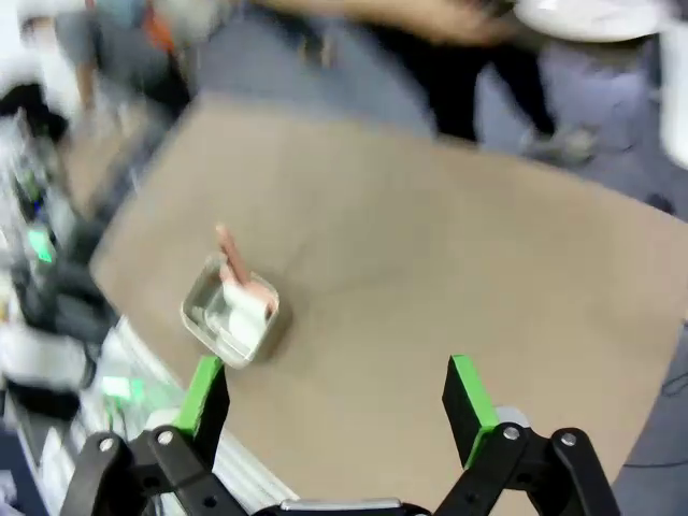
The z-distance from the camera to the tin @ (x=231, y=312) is six hundred fifty-one millimetres.
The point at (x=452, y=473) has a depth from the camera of four hundred twenty-four millimetres.
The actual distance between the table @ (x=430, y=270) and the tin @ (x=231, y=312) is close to three hundred forty-four millimetres.
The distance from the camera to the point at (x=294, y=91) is two thousand two hundred three millimetres.
